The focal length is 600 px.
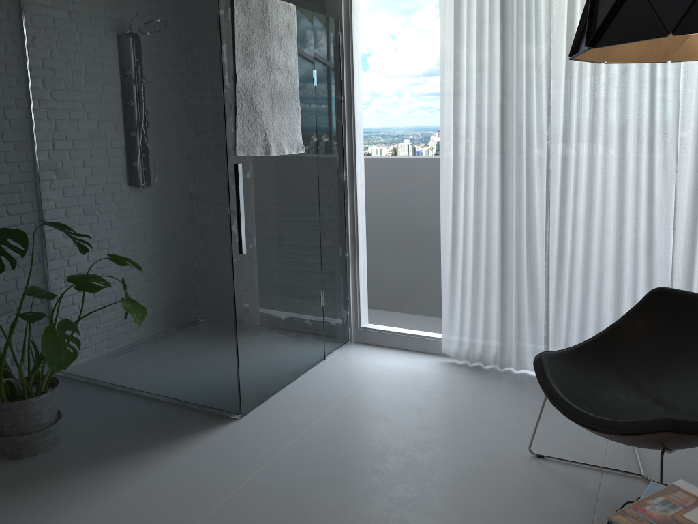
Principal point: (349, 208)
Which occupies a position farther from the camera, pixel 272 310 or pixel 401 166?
pixel 401 166

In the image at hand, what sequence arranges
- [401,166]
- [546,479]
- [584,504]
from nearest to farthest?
[584,504], [546,479], [401,166]

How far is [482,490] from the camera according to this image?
2360 millimetres

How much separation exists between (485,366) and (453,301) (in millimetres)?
418

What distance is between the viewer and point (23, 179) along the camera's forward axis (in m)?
3.43

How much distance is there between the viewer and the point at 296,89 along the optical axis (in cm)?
334

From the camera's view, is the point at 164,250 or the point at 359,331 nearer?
the point at 164,250

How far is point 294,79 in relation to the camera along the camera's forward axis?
3.32m

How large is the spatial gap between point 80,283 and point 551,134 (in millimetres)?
2541

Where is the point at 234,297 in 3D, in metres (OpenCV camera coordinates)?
(-0.56, 0.43, 2.93)

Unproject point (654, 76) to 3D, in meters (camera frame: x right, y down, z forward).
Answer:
(1.48, -0.64, 2.93)

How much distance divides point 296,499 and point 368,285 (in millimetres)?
1815

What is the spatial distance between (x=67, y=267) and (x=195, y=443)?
137 cm

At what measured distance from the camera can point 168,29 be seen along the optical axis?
9.53ft

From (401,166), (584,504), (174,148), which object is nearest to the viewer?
(584,504)

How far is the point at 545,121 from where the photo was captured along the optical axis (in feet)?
10.6

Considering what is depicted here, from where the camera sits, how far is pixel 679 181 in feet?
9.75

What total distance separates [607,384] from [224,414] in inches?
71.7

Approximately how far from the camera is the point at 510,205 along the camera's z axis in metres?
3.40

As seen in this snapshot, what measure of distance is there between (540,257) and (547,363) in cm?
96

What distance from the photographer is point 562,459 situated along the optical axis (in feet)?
8.34

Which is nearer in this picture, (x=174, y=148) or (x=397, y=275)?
(x=174, y=148)

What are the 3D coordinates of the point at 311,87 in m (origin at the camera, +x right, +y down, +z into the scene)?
(-0.22, -0.70, 3.49)
